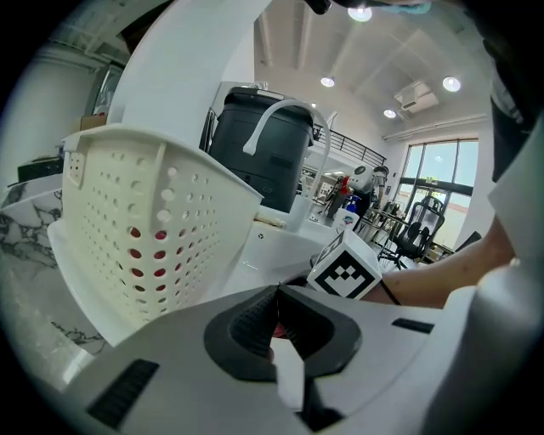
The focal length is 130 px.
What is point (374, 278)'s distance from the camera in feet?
0.374

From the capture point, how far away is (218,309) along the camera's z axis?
60 millimetres

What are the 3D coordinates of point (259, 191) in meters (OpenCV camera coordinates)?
(-0.081, -0.152, 0.670)

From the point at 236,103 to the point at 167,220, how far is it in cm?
79.1

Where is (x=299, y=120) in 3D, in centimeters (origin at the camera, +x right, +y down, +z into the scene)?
(12.9, -52.4, 56.6)

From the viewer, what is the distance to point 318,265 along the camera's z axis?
14.7 centimetres

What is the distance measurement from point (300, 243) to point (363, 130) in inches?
264.97

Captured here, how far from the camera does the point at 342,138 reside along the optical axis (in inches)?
182.14

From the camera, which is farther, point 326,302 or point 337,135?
point 337,135

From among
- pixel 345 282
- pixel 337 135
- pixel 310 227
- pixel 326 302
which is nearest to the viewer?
pixel 326 302

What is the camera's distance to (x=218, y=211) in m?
0.115

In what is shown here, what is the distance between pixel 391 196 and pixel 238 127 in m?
6.286

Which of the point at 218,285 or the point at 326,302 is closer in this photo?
the point at 326,302

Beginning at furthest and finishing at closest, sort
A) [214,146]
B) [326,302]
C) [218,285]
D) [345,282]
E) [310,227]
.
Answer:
[214,146]
[310,227]
[218,285]
[345,282]
[326,302]

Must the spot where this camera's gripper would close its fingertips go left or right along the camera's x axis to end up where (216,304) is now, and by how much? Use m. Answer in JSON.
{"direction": "left", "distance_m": 0.044}

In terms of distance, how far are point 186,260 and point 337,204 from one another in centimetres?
379.1

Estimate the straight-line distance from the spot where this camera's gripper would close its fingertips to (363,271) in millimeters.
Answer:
89

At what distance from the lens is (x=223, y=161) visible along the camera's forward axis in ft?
2.031

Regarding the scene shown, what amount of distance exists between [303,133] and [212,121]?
0.762m

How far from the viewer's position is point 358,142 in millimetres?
4540

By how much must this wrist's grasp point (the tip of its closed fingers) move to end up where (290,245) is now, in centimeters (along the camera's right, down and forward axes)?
(3.9, 2.3, 27.7)

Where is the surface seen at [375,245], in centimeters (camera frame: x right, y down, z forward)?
(220.3, 56.8, 237.5)

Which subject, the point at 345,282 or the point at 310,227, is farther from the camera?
the point at 310,227

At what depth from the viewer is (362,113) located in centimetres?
389.0

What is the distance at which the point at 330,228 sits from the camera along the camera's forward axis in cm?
43.4

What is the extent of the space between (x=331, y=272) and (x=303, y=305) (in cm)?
7.6

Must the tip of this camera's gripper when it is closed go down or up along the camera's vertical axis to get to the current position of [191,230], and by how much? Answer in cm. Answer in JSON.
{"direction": "up", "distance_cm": 4.5}
